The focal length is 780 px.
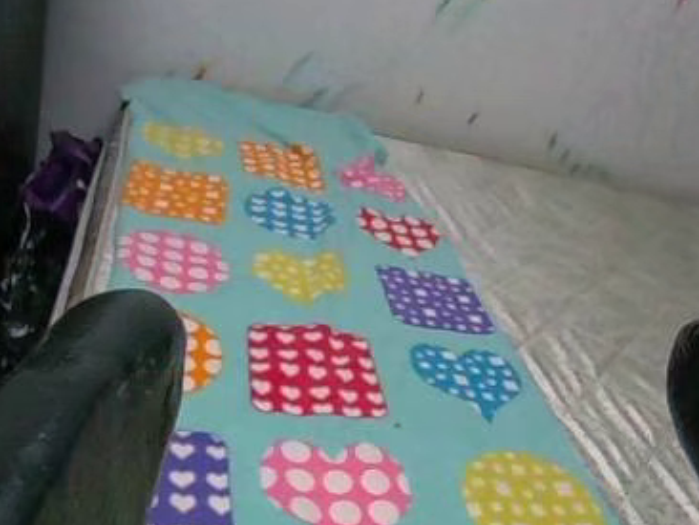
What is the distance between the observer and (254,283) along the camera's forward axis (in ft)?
2.77

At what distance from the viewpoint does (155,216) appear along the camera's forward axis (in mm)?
914

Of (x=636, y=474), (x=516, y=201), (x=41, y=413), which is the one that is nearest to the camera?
(x=41, y=413)

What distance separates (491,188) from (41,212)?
734 mm

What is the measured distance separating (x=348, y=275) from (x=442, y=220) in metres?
0.29

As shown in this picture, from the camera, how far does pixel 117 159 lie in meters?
1.02

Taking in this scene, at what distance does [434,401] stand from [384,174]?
1.874 ft

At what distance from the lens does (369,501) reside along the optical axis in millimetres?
608

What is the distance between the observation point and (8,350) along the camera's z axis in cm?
97.2

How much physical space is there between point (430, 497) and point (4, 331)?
0.60 meters

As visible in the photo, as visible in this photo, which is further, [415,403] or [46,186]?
[46,186]

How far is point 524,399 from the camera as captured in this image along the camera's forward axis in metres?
0.79

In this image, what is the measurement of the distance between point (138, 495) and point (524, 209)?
1.27 metres

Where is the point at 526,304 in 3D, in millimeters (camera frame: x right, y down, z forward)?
(230, 55, 991)

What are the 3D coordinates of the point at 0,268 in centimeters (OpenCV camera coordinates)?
(-46.6, 0.9, 105.7)

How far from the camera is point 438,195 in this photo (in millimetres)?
1249

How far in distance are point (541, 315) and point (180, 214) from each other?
0.46m

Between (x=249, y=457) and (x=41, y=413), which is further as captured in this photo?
(x=249, y=457)

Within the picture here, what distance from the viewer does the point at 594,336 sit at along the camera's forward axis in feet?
3.15

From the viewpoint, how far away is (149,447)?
88 mm

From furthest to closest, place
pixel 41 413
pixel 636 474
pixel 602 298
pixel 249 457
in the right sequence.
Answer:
pixel 602 298 → pixel 636 474 → pixel 249 457 → pixel 41 413

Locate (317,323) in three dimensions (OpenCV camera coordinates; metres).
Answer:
(-0.032, 0.064, 0.811)

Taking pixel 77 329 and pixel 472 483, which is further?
pixel 472 483
